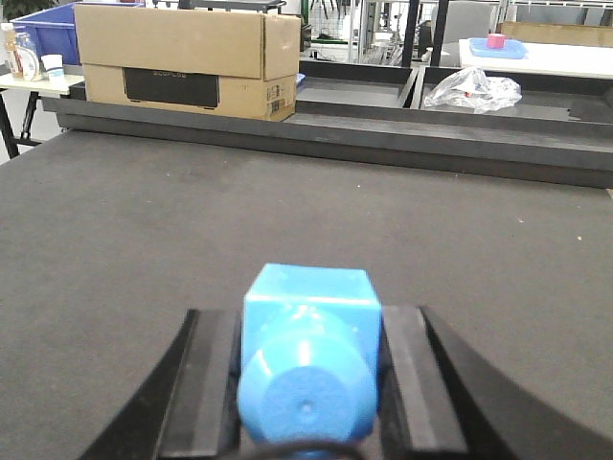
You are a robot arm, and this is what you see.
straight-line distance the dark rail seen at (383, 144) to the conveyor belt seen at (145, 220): 0.513 metres
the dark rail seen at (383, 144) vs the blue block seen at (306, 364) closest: The blue block
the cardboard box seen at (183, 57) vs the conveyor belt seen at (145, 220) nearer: The conveyor belt
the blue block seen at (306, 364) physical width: 0.029 metres
